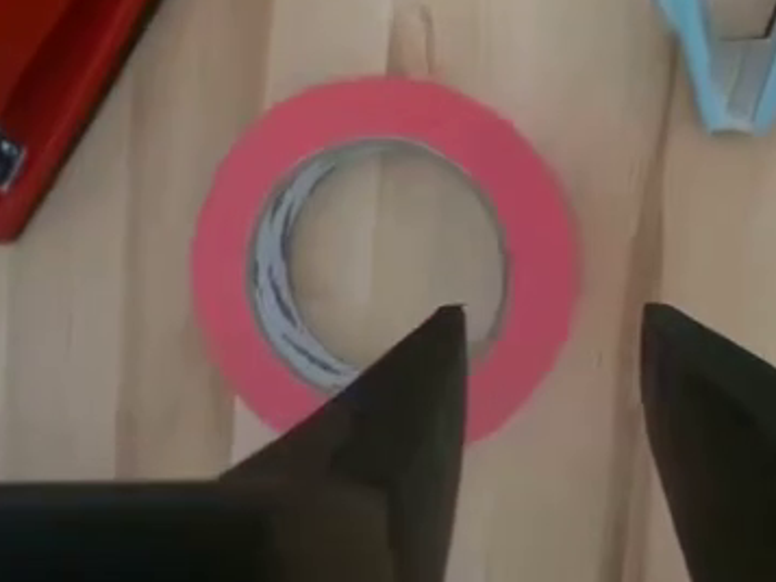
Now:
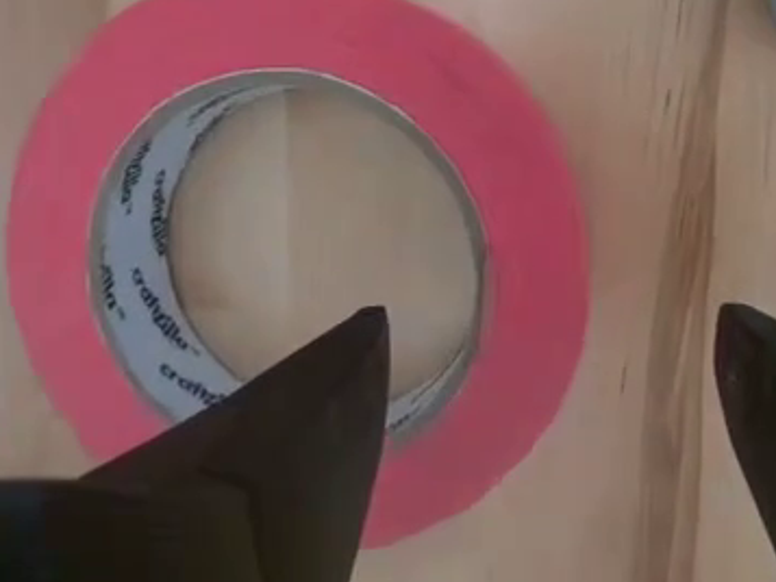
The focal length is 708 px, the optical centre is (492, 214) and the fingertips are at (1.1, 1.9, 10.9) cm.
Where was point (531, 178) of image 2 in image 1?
[541, 211]
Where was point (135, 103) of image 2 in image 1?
[286, 158]
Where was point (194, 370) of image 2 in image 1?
[299, 338]
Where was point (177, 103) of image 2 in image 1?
[313, 158]
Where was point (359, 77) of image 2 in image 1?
[433, 143]
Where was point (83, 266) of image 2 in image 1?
[243, 259]
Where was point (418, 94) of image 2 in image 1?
[470, 155]
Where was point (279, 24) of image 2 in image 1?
[385, 110]
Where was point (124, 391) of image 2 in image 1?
[261, 345]
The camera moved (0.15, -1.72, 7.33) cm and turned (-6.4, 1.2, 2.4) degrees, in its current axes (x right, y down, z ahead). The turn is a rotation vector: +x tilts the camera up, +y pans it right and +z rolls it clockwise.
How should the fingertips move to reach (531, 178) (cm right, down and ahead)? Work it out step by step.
In image 1: (541, 211)
Lens distortion: small
Corrected for the turn = (541, 211) rotated by (6.4, -1.2, -2.4) degrees = (525, 130)
Disparity in y = 130 - 178 = -48 px
Pixels from centre = 130 - 214 = -84 px
Depth = (focal length · move down - pixels from centre · move ahead) / disparity = (708 · (-1.72) - (-84) · 7.33) / (-48) = (-1217.76 - (-615.72)) / (-48) = -602.04 / (-48) = 12.5 cm
Right of the camera = (x - centre x) · depth / focal length = (531 - 492) · 12.5 / 708 = 0.7 cm
Down from the camera = (y - centre y) · depth / focal length = (178 - 214) · 12.5 / 708 = -0.6 cm
Offset = (right, down, depth) - fingertips = (0.7, -0.6, 12.5) - (1.1, 1.9, 10.9) = (-0.4, -2.5, 1.6) cm
Is that point where the fingertips would close? no
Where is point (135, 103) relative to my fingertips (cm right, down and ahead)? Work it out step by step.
In image 1: (286, 158)
Lens distortion: small
Corrected for the turn = (286, 158) rotated by (6.4, -1.2, -2.4) degrees = (263, 86)
Disparity in x = 263 - 135 = 128 px
Pixels from centre = 263 - 492 = -229 px
Depth = (focal length · move right - pixels from centre · move ahead) / disparity = (708 · 0.15 - (-229) · 7.33) / 128 = (106.2 - (-1678.57)) / 128 = 1784.77 / 128 = 13.9 cm
Right of the camera = (x - centre x) · depth / focal length = (135 - 492) · 13.9 / 708 = -7.0 cm
Down from the camera = (y - centre y) · depth / focal length = (103 - 214) · 13.9 / 708 = -2.2 cm
Offset = (right, down, depth) - fingertips = (-7.0, -2.2, 13.9) - (1.1, 1.9, 10.9) = (-8.1, -4.1, 3.0) cm
Is that point where the fingertips would close? no
